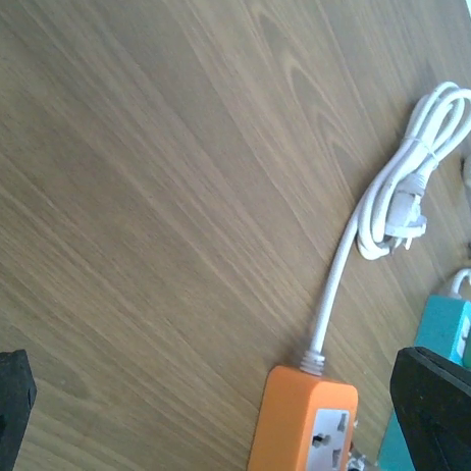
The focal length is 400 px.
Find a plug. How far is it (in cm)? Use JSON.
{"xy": [306, 420], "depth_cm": 20.9}
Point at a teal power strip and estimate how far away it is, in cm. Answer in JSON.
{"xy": [449, 317], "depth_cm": 34.2}
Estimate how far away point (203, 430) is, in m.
0.201
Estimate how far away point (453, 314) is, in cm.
34.2
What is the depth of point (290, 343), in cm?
24.2
